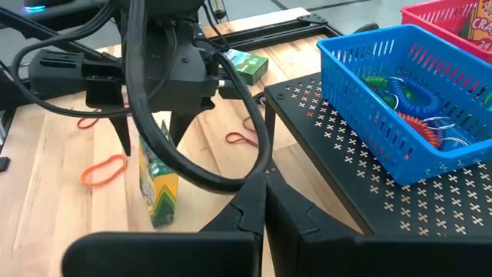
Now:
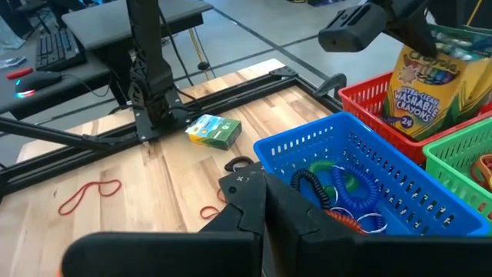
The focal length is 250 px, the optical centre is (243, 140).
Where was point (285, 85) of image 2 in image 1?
[313, 32]
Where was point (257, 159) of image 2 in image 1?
hidden
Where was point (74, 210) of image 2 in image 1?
[94, 125]
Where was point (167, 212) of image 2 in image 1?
[191, 135]
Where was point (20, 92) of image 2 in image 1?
[29, 7]
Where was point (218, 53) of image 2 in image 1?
[229, 11]
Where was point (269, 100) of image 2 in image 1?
[296, 45]
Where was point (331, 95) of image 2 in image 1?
hidden
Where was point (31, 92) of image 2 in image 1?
[41, 8]
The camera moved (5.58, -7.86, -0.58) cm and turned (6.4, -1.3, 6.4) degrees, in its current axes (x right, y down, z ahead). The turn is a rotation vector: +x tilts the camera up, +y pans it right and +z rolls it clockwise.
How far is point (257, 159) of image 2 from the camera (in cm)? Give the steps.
Match in image 1: hidden, so can't triangulate
Depth by eye ≈ 49.8 cm
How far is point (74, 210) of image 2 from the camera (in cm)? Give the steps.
Match in image 1: (94, 125)
Lens distortion: small
Corrected for the turn = (94, 125) rotated by (-6.4, 1.3, -6.4) degrees = (102, 169)
Disparity in y = 169 − 210 = -41 px
Pixels from centre = 169 − 140 = 29 px
Depth = (focal length × move down − pixels from centre × move ahead) / disparity = (250 × (-7.86) − 29 × (-0.58)) / (-41) = (-1965 − (-16.82)) / (-41) = -1948.18 / (-41) = 47.5 cm
